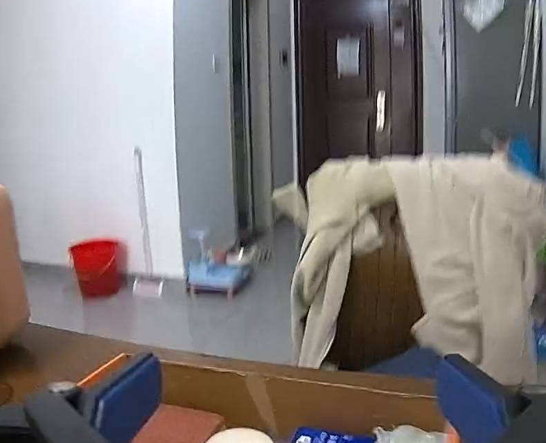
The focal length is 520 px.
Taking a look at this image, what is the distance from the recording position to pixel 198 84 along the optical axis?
9.949ft

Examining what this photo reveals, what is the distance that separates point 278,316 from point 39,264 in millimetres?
1854

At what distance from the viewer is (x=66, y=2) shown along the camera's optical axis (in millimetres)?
2835

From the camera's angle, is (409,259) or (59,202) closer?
(409,259)

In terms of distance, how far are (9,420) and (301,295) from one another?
103.4 cm

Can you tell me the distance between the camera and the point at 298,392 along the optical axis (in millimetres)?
449

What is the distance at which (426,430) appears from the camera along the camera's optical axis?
1.321 feet

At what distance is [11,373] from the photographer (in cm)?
59.7

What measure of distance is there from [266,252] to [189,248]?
2.705 feet

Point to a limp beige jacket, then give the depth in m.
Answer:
(445,253), 1.008 m

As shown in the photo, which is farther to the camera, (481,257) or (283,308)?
(283,308)

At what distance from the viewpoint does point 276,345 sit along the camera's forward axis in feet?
7.646

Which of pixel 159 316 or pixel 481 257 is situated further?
pixel 159 316

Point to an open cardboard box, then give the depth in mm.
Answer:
(230,381), 471 mm

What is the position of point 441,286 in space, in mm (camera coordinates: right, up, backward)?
(341, -130, -1002)

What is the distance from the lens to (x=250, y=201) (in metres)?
3.993

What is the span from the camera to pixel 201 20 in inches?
117.98

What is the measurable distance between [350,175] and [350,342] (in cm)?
36.4

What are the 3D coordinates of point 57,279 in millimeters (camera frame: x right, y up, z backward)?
(-1455, -377, -3248)

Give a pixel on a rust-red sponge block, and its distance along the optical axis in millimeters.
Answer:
[178,437], 425 millimeters
